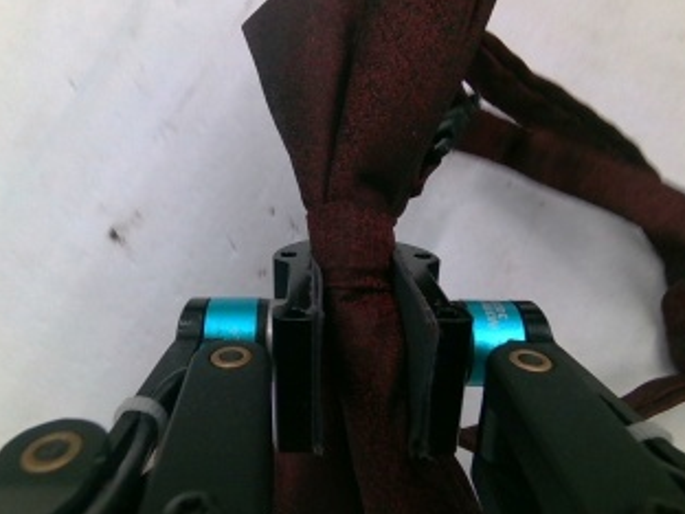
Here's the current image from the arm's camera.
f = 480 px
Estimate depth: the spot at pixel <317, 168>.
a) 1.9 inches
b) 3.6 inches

b)

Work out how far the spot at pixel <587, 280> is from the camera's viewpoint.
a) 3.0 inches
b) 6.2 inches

b)

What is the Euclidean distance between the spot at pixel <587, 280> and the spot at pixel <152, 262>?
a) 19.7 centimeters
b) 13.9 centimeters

b)

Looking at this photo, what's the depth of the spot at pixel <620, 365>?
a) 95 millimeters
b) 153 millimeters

b)

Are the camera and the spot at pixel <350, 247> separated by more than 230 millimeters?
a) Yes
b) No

b)

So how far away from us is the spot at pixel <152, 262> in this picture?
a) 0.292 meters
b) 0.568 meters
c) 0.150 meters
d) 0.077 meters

c)

